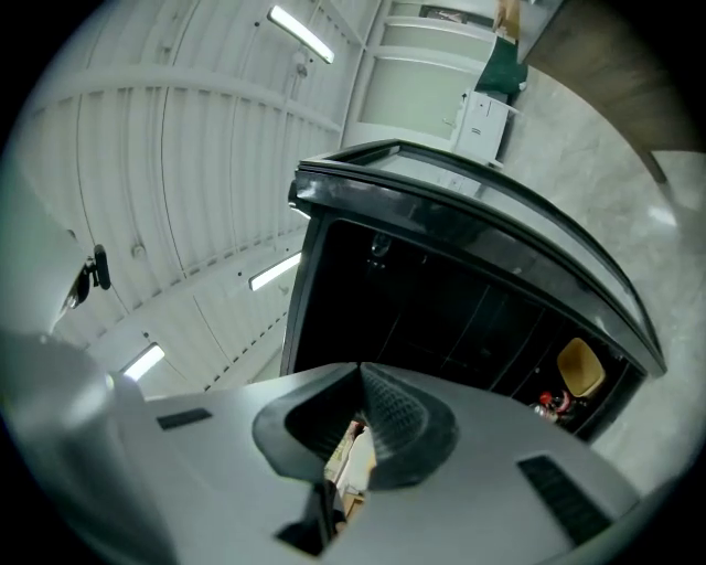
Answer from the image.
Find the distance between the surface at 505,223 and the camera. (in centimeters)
About 10.8 cm
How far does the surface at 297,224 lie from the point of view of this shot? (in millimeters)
About 2822 mm
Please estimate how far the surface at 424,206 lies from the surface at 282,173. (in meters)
About 2.652 m
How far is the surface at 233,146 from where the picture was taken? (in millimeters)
About 1202 mm
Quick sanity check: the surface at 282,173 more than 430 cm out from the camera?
No
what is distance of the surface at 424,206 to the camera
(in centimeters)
About 13.0 cm
